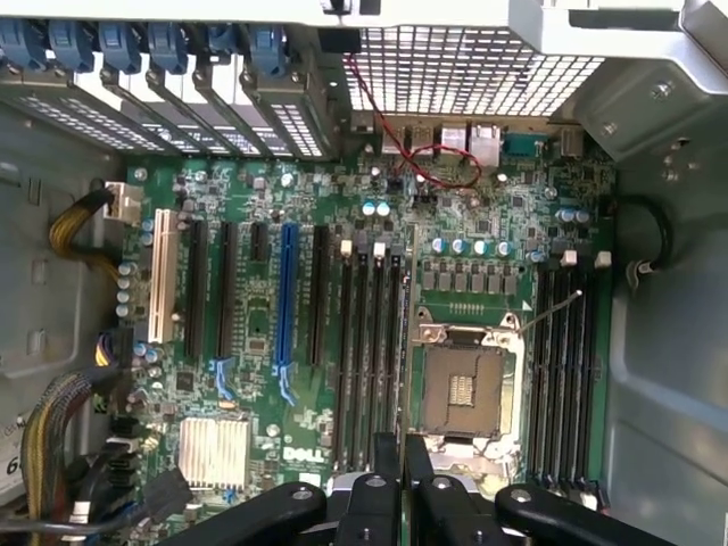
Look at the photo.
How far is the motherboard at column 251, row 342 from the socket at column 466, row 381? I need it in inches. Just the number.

5.6

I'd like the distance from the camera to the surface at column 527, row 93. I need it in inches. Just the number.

8.7

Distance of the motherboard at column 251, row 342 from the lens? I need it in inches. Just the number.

11.7

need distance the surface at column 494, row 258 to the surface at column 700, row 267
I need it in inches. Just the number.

4.3

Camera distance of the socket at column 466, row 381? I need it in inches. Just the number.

11.3

